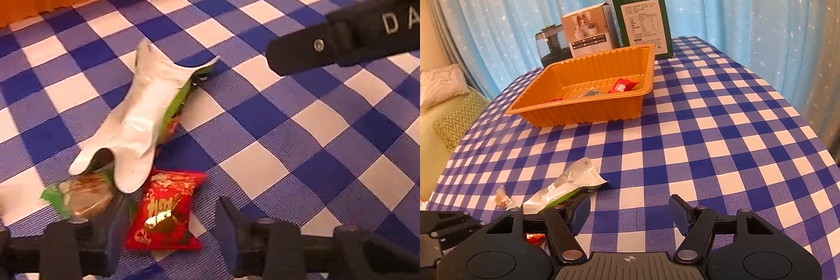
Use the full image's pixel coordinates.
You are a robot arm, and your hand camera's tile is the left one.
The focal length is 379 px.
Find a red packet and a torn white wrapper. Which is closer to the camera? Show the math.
Red packet: at (164, 214), depth ≈ 15.8 cm
Torn white wrapper: at (144, 121), depth ≈ 18.9 cm
Compare the depths: 15.8 < 18.9
Closer to the camera: red packet
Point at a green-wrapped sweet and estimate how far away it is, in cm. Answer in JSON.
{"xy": [82, 197], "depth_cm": 16.8}
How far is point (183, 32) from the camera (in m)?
0.279
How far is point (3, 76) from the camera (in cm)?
24.8
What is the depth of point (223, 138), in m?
0.210
